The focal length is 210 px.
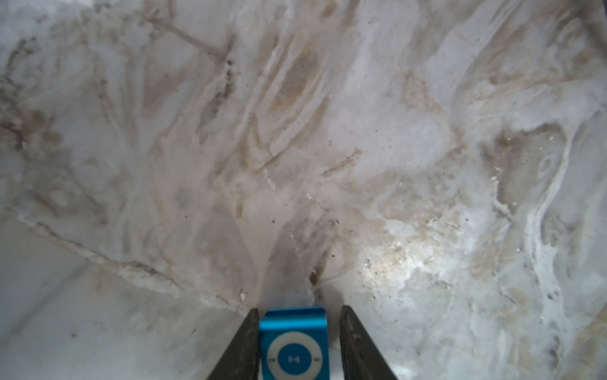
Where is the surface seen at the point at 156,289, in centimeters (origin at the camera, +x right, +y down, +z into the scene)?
(-6.2, 3.7, 9.2)

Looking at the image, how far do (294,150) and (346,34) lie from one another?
0.046 m

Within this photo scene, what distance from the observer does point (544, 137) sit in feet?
0.280

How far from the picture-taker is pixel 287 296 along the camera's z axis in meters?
0.092

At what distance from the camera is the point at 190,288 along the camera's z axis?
0.302ft

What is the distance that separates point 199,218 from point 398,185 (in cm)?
8.4

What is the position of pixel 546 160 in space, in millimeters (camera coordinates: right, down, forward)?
(100, -14, 86)

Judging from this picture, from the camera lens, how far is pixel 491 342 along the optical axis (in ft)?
0.311

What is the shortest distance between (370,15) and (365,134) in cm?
4.1

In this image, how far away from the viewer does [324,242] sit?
0.295 ft

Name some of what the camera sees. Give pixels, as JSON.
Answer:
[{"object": "white control ring", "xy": [294, 345]}]

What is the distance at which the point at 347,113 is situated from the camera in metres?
0.085

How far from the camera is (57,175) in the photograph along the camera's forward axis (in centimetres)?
8.7

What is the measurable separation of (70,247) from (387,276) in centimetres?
13.5

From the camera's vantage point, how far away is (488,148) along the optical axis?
86mm
